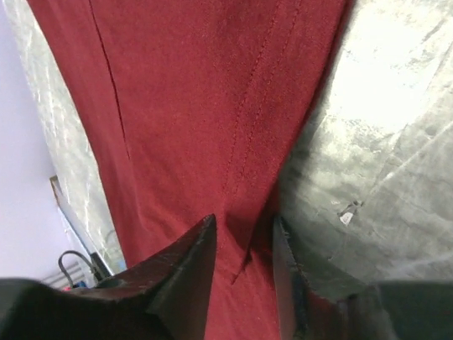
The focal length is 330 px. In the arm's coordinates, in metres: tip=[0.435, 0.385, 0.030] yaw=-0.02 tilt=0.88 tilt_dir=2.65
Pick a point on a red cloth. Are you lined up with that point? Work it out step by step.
Red cloth: pixel (216, 82)
Where the gripper would land if it went straight down: (250, 219)
Offset right in the picture ≈ -0.022 m
Offset up in the picture ≈ 0.057 m
Picture right, in the arm's axes = (cos(yaw), sin(yaw)) = (cos(-0.02), sin(-0.02)) = (1.000, -0.020)
Picture up, in the arm's axes = (-sin(yaw), cos(yaw)) = (0.020, 1.000)
Move = offset right · picture right + offset up · picture up = -0.022 · (1.000, -0.020) + 0.057 · (0.020, 1.000) = (-0.021, 0.057) m
New position = tip + move = (0.435, 0.385) + (-0.021, 0.057) = (0.414, 0.442) m
Length of the move = √((-0.021)² + 0.057²) = 0.061 m
Lined up (within 0.02 m)? 0.061 ≥ 0.02, so no
